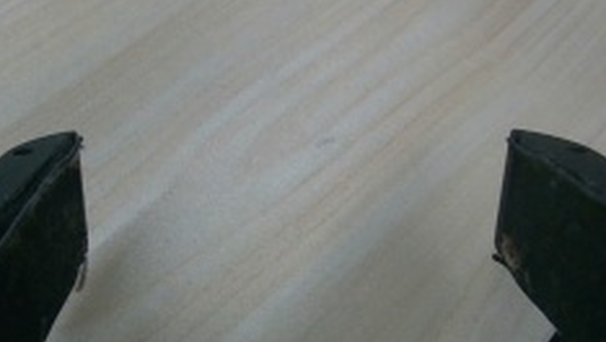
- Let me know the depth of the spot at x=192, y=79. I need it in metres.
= 0.133
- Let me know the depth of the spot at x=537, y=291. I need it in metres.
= 0.093
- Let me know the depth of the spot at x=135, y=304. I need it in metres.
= 0.109
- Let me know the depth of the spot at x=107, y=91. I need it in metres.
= 0.128
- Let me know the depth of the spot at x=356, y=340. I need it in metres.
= 0.113
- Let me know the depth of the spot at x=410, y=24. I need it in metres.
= 0.148
